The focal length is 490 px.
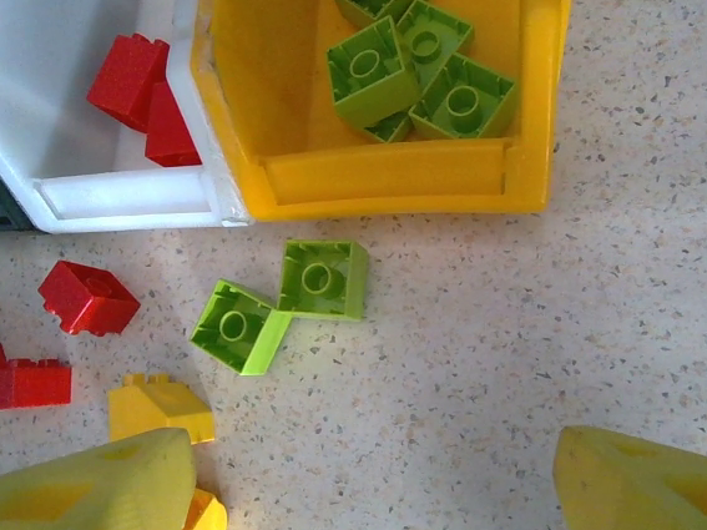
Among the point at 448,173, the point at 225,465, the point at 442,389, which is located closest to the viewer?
the point at 448,173

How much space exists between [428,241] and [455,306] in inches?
1.22

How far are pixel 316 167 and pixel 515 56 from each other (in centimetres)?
10.4

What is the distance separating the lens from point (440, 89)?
20.4 centimetres

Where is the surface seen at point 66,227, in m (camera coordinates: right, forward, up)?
(-0.141, 0.242, 0.018)

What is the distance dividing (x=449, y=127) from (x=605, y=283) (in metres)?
0.089

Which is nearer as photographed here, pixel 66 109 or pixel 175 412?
pixel 175 412

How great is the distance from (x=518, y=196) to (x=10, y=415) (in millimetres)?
289

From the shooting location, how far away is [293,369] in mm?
222

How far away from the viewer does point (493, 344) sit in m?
0.195

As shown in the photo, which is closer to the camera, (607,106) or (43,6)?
(607,106)

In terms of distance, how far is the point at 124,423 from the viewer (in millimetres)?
209

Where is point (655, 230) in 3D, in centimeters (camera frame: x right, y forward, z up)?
(11.6, 18.4, 1.3)

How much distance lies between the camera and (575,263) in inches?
7.51

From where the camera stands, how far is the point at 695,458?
2.87 inches

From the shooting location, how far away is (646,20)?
201 mm

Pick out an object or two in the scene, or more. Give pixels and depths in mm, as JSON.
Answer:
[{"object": "yellow-orange container", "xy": [389, 180], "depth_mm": 182}, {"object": "white container", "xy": [127, 200], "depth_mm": 224}]

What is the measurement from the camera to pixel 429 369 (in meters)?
0.201
